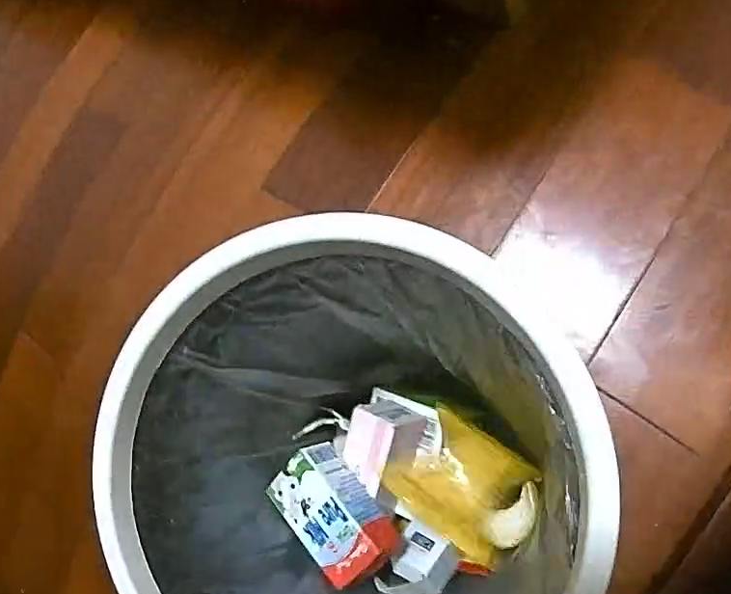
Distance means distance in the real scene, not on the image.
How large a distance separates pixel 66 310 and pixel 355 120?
40.4 cm

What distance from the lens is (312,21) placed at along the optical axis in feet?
2.10

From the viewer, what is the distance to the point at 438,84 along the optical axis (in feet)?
1.86

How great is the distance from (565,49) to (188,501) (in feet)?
1.69

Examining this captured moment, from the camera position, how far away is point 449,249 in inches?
9.55

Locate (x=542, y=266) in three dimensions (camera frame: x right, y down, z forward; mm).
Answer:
(149, -29, 497)

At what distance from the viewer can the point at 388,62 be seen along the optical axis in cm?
59.3

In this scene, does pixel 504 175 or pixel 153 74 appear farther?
pixel 153 74

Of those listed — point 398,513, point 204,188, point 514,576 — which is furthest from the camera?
point 204,188

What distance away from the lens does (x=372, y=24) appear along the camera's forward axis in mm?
611

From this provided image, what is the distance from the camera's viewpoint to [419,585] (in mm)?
375

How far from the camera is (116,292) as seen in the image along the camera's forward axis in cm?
64.6

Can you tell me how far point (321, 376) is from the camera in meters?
0.41

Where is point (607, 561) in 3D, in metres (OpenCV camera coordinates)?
(0.089, 0.096, 0.192)

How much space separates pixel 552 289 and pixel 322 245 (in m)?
0.29

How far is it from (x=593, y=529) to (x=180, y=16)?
78.1cm

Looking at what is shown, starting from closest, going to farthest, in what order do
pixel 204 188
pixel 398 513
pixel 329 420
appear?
1. pixel 398 513
2. pixel 329 420
3. pixel 204 188

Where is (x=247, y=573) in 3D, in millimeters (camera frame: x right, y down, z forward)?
(-76, 163, 331)

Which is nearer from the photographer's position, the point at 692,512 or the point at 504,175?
the point at 692,512

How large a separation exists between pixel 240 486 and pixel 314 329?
11.6 cm

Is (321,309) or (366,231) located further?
(321,309)

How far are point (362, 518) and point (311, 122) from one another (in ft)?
1.33

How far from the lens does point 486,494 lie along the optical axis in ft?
1.19
